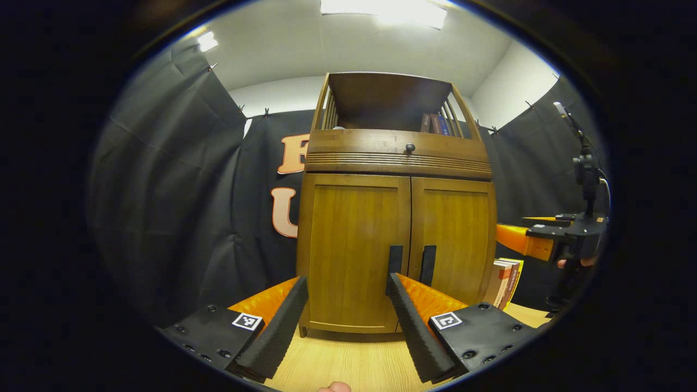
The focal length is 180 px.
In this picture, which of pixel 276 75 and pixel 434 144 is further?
pixel 276 75

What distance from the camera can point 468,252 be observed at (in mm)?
379

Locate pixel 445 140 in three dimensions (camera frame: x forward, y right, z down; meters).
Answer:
(0.435, 0.293, -0.205)

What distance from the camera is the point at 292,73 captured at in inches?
69.74

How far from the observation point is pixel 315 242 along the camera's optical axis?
41.6 centimetres

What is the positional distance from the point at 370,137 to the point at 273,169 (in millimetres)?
757

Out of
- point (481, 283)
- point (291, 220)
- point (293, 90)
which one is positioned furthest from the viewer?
point (293, 90)

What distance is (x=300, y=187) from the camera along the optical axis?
0.957m

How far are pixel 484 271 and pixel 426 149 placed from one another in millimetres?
453

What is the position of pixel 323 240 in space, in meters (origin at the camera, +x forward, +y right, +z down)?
(0.416, -0.058, 0.112)

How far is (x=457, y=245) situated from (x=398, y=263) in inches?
7.04

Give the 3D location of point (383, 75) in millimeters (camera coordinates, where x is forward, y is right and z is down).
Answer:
(567, 159, -620)

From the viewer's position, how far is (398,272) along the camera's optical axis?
0.364 meters

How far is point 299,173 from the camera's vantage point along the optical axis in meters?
0.974

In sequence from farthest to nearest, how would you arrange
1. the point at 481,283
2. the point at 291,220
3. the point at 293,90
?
the point at 293,90, the point at 291,220, the point at 481,283

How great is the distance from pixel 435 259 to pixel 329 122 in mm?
703

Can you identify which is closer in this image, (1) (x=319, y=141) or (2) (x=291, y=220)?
(1) (x=319, y=141)

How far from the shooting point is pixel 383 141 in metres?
0.450

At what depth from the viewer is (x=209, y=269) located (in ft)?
2.068

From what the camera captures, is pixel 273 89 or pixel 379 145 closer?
pixel 379 145

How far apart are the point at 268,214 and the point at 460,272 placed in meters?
1.000

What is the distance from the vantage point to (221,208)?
0.806m

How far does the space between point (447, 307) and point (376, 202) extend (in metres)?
0.352
